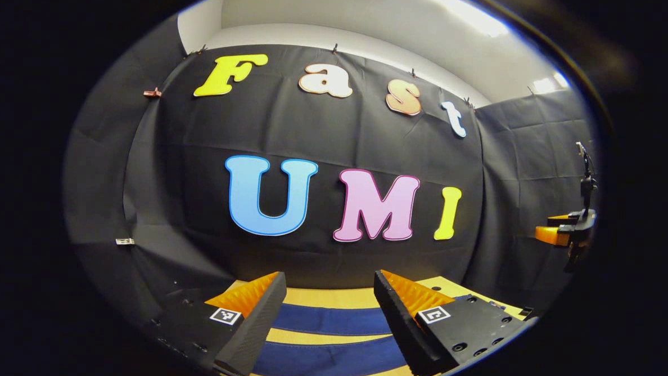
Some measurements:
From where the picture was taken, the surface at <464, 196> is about 31.1 inches away.
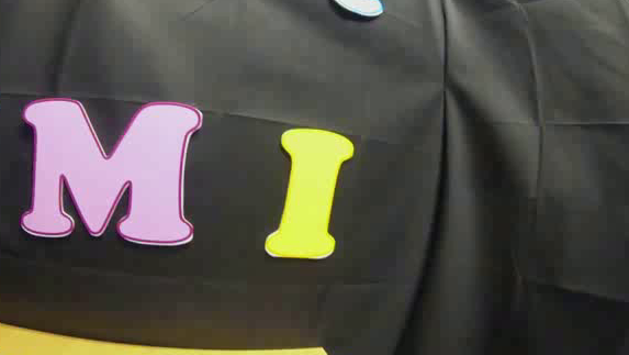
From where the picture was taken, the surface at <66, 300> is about 22.0 inches away.
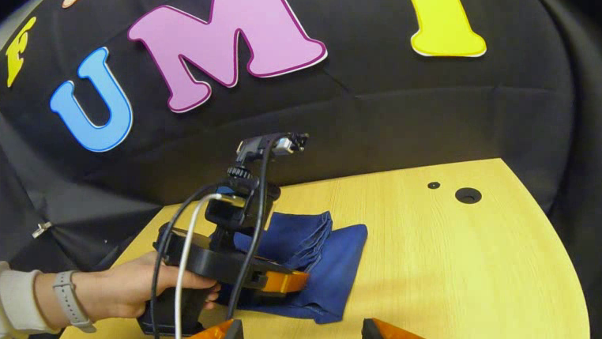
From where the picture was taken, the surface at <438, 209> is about 15.7 inches away.
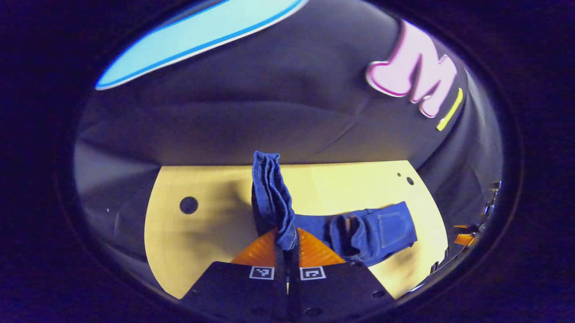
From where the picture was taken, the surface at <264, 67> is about 4.7 inches away.
